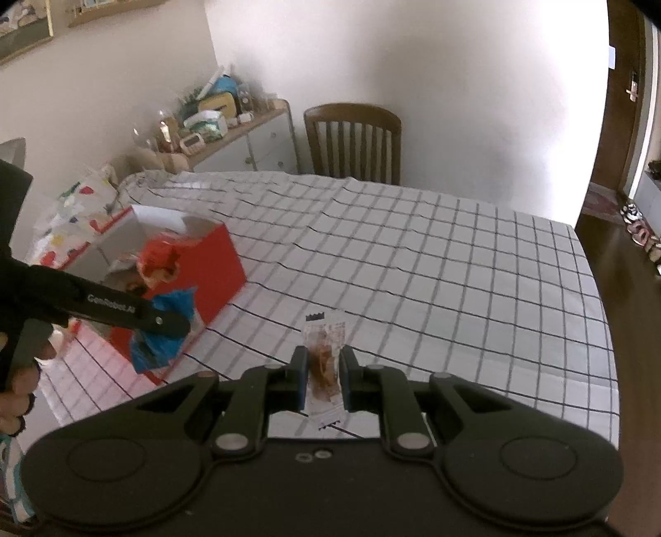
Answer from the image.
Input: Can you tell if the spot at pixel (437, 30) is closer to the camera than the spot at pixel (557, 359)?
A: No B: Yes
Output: A
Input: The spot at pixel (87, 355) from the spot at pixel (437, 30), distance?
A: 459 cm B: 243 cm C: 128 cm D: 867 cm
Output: C
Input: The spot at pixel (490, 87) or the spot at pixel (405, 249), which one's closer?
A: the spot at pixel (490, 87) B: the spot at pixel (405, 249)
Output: B
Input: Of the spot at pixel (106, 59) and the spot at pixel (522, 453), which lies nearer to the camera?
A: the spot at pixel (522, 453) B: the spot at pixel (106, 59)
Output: A
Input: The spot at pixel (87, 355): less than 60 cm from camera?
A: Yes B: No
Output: A
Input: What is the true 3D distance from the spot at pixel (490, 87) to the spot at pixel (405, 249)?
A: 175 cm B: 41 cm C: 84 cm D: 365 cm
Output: C
